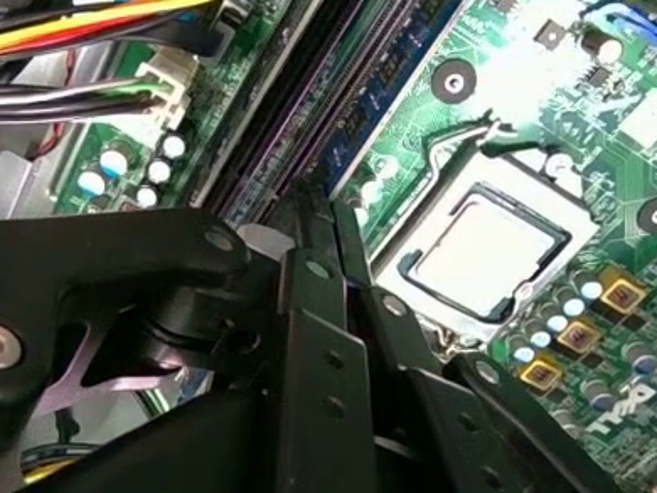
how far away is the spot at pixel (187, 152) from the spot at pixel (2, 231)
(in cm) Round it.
As the crow flies, the spot at pixel (2, 231) to the spot at pixel (187, 152) is 10 cm.

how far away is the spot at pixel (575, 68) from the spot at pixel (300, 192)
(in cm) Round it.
As the crow flies, the spot at pixel (300, 192) to the spot at pixel (575, 68) is 8 cm.

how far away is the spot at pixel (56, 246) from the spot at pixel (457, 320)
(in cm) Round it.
As the crow flies, the spot at pixel (457, 320) to the spot at pixel (56, 246) is 15 cm.

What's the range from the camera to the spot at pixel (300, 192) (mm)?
Seen from the camera, the spot at pixel (300, 192) lies at a depth of 168 mm.

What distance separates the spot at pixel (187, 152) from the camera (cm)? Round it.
In camera coordinates, the spot at pixel (187, 152) has a depth of 18 cm.

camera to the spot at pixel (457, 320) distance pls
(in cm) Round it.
From the lens, the spot at pixel (457, 320) is about 22 cm away.

